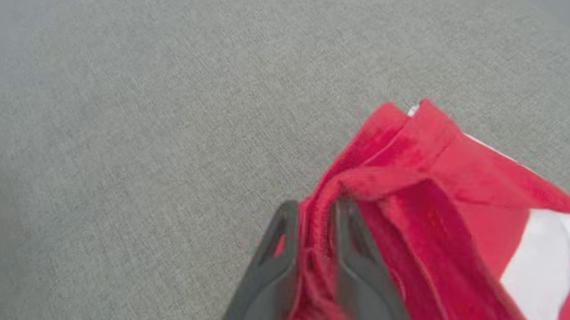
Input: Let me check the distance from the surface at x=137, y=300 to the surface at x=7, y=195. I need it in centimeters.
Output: About 13.8 centimeters
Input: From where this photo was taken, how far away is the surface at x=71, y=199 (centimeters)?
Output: About 24.0 centimeters
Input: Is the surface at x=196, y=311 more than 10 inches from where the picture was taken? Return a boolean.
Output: False
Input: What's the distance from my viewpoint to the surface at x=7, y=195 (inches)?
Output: About 10.2 inches
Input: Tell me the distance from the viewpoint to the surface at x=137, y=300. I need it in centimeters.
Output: About 20.0 centimeters
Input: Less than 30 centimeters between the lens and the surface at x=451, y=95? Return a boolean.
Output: True
